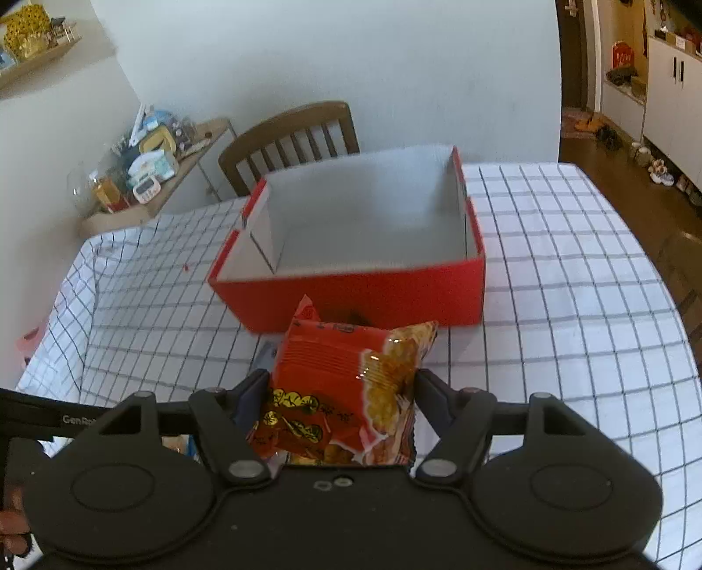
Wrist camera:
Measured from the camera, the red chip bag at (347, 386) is 11.1 cm away.
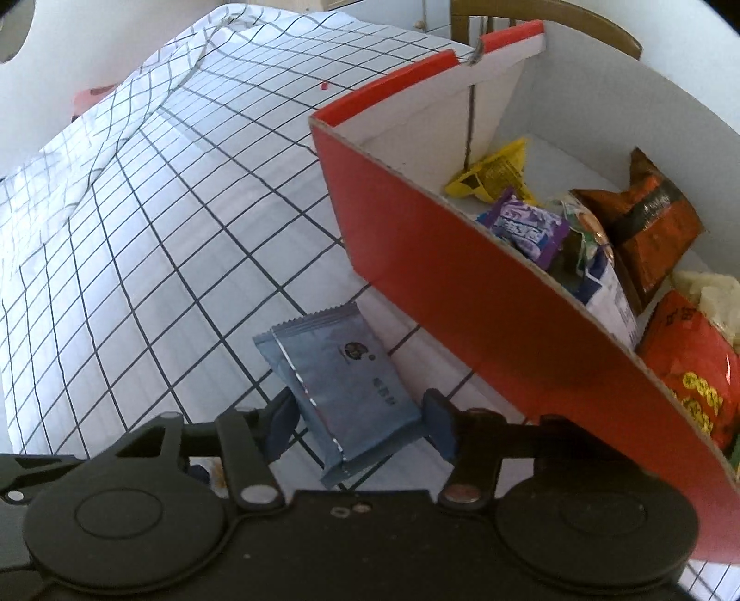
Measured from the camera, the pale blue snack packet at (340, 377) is 14.1 cm away.
